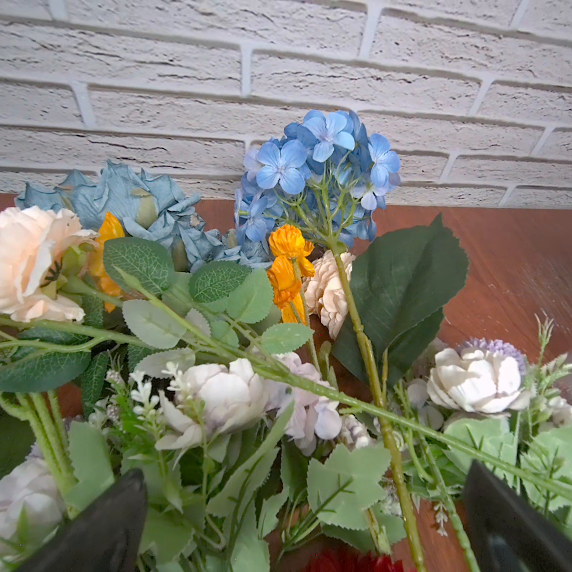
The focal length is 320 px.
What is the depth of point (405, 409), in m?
0.25
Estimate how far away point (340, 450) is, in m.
0.20
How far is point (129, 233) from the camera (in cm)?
22.8
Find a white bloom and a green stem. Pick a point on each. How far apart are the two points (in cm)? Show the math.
White bloom: at (30, 237), depth ≈ 17.1 cm
Green stem: at (408, 515), depth ≈ 20.4 cm
Offset across the image ≈ 26.5 cm
Depth offset = 20.4 − 17.1 = 3.3 cm
Straight-line distance = √(offset across the image² + depth offset²) = √(26.5² + 3.3²) = 26.7 cm
